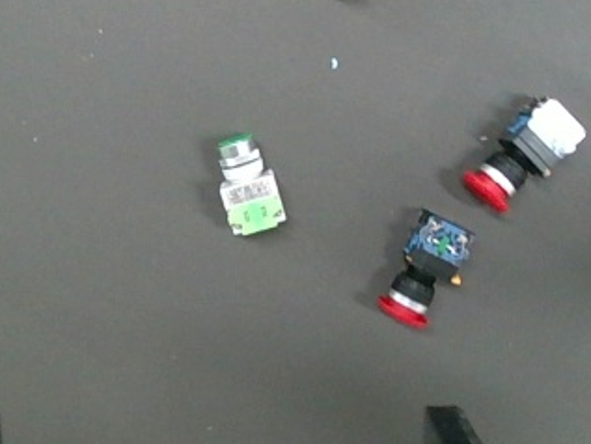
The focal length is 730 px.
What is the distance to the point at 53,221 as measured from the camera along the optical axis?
0.500m

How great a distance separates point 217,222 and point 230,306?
0.063m

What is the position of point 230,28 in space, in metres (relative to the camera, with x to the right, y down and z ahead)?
(-0.044, -0.129, 0.477)

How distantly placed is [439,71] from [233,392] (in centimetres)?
27.3

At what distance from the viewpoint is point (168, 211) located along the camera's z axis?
50.4 centimetres

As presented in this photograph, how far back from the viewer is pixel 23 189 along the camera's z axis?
0.493 meters

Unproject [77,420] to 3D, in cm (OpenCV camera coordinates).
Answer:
(-16.3, 14.7, 53.6)

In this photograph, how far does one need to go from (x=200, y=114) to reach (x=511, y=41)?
0.217 m

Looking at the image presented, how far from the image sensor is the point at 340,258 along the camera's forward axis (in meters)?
0.520

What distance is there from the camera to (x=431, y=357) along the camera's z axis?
0.542 meters

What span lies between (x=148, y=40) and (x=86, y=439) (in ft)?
0.974

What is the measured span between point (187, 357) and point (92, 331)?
71mm

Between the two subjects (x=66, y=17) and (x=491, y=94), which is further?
(x=491, y=94)

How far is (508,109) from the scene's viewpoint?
19.76 inches

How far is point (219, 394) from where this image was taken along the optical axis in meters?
0.539

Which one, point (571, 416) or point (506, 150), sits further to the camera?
point (571, 416)

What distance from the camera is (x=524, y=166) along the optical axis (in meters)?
0.496

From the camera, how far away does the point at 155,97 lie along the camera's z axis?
485mm

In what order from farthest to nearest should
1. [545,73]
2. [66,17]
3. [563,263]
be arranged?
[563,263]
[545,73]
[66,17]

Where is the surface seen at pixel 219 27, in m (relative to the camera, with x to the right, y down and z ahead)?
(-0.052, -0.131, 0.476)

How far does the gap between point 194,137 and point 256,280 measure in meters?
0.111

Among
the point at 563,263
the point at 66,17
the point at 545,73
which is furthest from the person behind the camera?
the point at 563,263

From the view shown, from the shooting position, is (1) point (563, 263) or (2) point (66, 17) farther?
(1) point (563, 263)
